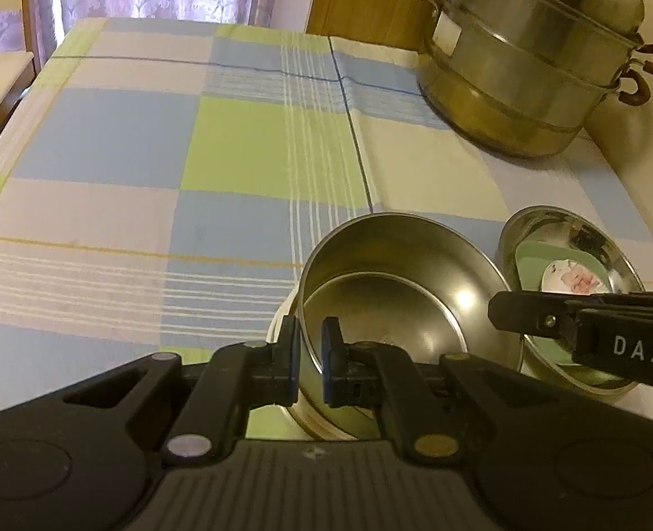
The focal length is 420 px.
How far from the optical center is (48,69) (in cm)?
40.7

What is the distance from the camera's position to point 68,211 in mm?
315

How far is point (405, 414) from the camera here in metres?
0.074

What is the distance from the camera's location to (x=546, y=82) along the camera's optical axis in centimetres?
40.0

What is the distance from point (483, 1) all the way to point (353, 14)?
25.3 centimetres

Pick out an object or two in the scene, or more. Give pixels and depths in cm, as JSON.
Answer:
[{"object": "tabletop", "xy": [188, 136], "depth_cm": 40.0}, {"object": "steel bowl", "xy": [400, 310], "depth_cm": 22.8}, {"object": "big lidded steel steamer pot", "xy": [532, 50], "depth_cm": 37.9}]

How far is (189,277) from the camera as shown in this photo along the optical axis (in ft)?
1.035

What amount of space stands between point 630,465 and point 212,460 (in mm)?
68

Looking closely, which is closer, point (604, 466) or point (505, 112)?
point (604, 466)

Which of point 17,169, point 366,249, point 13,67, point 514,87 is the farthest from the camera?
point 13,67

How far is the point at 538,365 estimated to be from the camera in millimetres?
313

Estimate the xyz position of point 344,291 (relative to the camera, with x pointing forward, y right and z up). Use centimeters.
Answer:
(22.1, 0.9, -1.4)

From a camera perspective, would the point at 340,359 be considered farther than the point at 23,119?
No

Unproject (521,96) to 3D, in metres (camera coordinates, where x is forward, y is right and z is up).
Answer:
(0.423, 0.229, 0.189)

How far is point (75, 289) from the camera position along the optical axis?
281 mm

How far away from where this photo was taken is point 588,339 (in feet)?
0.410

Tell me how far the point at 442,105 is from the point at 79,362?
48.6cm

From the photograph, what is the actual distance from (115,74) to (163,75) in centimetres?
6.2
